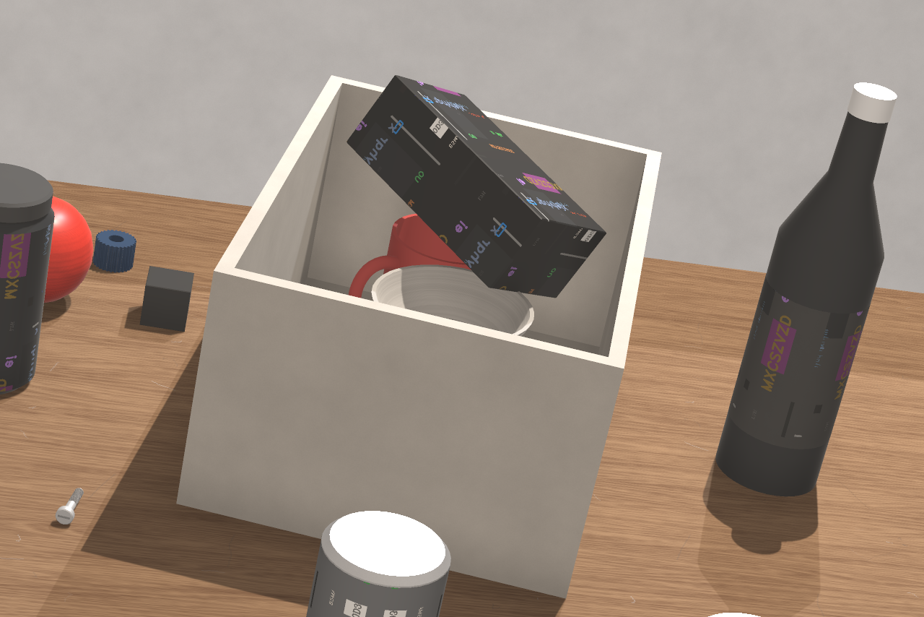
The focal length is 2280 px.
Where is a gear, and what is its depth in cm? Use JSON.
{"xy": [114, 251], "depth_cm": 175.0}
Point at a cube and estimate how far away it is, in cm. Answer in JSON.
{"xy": [167, 298], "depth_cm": 168.0}
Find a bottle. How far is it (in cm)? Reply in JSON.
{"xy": [810, 315], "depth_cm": 158.0}
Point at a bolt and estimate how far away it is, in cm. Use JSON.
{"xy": [68, 510], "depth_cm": 142.6}
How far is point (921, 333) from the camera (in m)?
1.95
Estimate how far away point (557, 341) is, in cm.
179.3
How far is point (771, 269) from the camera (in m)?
1.60
